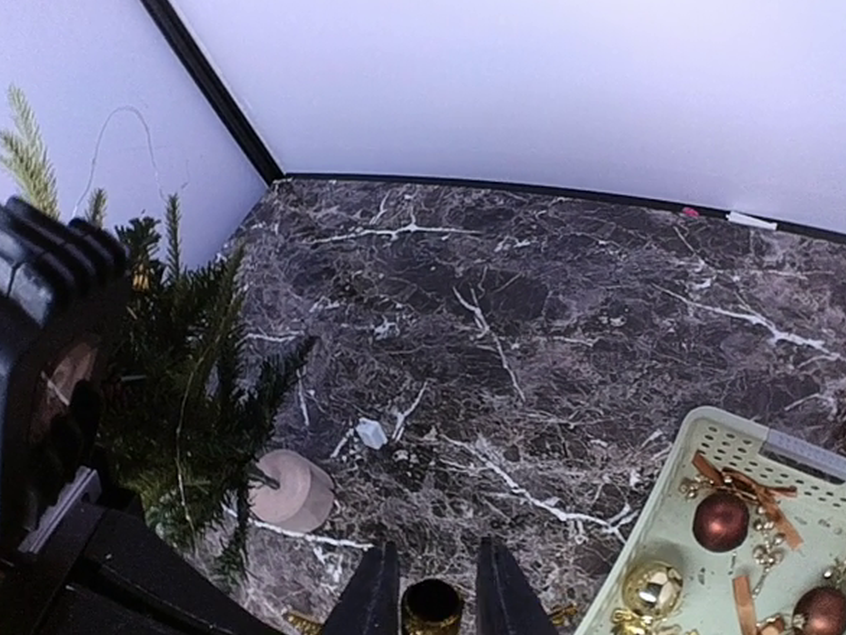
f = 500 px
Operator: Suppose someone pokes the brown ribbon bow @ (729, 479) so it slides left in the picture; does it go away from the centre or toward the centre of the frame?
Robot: toward the centre
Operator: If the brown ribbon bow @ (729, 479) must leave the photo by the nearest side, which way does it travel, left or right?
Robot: right
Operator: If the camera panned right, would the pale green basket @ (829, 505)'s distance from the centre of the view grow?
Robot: no
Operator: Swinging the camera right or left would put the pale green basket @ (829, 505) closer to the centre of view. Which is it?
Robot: right
